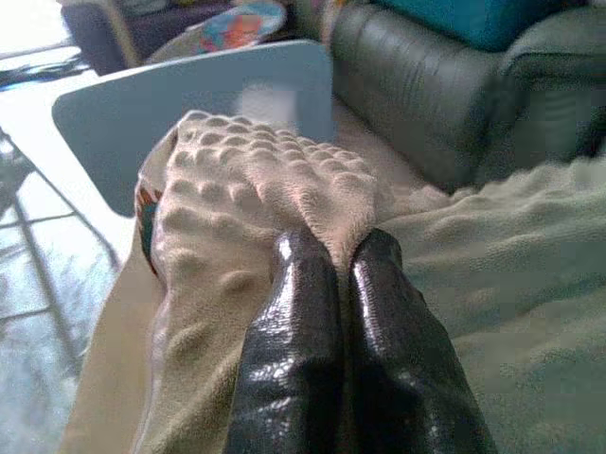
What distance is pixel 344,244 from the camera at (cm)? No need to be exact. Roughly 9cm.
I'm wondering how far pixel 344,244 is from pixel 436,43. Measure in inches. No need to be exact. Just about 41in.
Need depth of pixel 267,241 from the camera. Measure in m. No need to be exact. Approximately 0.12m.
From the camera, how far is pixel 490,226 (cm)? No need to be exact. It's roughly 12cm from the lens.
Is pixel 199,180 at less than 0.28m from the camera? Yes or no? Yes.
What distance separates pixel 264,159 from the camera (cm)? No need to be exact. Somewhere near 15cm.
